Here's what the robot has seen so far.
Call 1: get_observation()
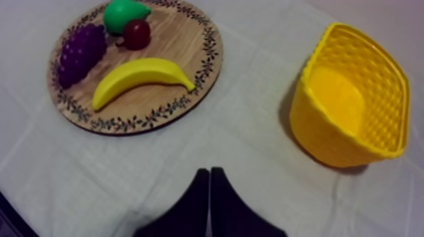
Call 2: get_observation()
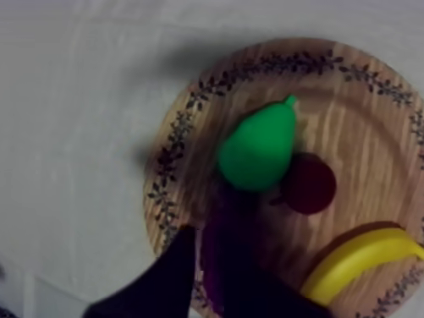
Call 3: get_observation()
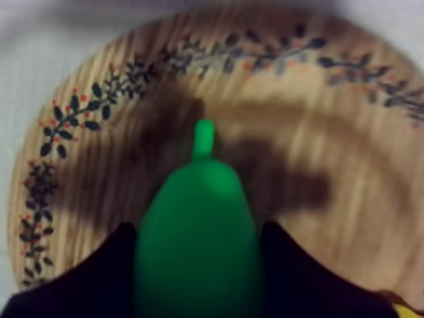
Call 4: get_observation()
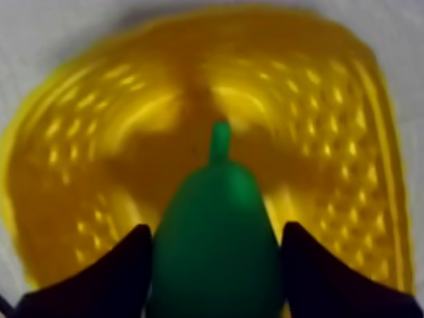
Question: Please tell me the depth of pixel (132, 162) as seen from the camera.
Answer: 22.0 cm

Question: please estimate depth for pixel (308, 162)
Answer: 20.9 cm

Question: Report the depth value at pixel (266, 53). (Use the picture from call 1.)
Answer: 43.3 cm

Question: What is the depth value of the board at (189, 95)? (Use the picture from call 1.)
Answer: 35.3 cm

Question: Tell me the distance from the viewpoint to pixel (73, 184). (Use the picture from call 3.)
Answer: 16.7 cm

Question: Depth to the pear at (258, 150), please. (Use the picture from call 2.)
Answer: 25.9 cm

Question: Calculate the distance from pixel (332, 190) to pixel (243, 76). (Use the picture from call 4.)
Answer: 9.1 cm

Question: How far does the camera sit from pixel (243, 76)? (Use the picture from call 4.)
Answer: 20.6 cm

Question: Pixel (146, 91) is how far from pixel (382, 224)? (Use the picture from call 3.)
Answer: 15.3 cm

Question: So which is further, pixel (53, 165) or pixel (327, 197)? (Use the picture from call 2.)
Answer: Pixel (53, 165)

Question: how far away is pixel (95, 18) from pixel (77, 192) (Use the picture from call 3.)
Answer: 9.3 cm

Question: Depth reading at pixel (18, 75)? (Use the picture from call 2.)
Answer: 35.5 cm

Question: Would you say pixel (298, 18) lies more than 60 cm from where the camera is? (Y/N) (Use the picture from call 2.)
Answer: N

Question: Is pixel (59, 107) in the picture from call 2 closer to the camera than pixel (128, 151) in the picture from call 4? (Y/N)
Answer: N

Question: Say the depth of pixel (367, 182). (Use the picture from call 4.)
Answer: 16.4 cm

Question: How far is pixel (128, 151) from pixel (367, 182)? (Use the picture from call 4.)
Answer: 15.2 cm

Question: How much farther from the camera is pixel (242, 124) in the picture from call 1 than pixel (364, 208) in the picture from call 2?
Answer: 7.0 cm

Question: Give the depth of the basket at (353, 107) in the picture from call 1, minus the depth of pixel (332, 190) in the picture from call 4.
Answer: 21.2 cm

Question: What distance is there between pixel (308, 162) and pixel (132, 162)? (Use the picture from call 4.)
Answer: 11.7 cm

